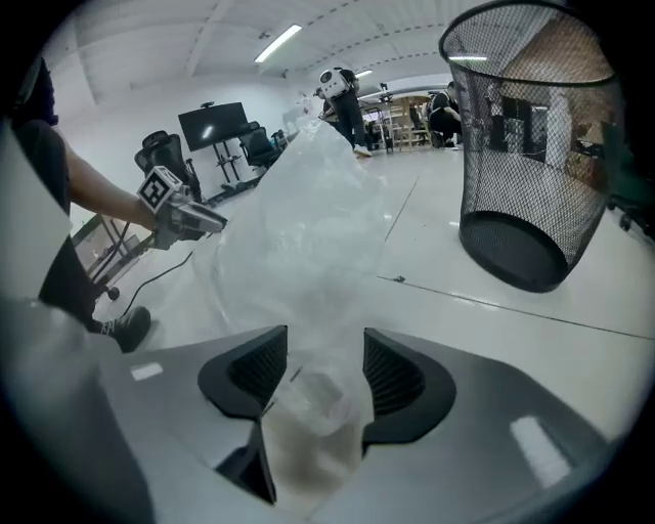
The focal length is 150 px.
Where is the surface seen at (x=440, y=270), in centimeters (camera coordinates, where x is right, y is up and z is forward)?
(14.7, -1.9, 17.3)

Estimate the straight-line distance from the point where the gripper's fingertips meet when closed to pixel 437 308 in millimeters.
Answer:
134

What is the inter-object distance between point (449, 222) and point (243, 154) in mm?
3538

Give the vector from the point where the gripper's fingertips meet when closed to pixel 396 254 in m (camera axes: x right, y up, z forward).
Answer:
(0.111, 0.055, 0.114)

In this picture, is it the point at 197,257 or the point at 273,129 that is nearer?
the point at 197,257

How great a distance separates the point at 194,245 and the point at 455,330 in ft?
2.55

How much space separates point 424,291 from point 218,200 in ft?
10.94

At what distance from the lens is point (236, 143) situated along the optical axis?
2354 mm

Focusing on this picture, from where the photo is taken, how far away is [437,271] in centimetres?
17.4

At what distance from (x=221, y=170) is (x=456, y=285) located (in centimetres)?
362.2

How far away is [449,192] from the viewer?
35.3 cm

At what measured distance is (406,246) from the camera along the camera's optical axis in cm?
22.8

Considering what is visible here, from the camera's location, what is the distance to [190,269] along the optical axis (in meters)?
0.37

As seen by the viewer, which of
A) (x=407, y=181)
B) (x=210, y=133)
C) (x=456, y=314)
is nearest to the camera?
(x=456, y=314)

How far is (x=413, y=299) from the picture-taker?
162 millimetres

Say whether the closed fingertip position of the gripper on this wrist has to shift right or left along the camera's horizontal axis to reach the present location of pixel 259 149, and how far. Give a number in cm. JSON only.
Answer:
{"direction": "left", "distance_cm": 121.5}

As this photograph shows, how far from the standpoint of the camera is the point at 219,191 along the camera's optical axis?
256.1cm

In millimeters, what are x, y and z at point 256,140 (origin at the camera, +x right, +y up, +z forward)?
(-1276, 2081, 2267)

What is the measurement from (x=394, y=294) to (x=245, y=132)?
3.33m

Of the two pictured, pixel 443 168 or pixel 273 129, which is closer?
pixel 443 168

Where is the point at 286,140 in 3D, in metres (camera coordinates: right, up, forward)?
(-0.891, 2.504, 2.848)

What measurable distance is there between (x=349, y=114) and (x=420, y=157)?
1.32 metres

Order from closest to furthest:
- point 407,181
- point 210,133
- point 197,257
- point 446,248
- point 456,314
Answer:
point 456,314 → point 446,248 → point 197,257 → point 407,181 → point 210,133

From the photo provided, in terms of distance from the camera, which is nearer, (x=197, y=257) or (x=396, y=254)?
(x=396, y=254)

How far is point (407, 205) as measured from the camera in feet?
1.11

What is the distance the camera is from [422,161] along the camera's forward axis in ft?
2.92
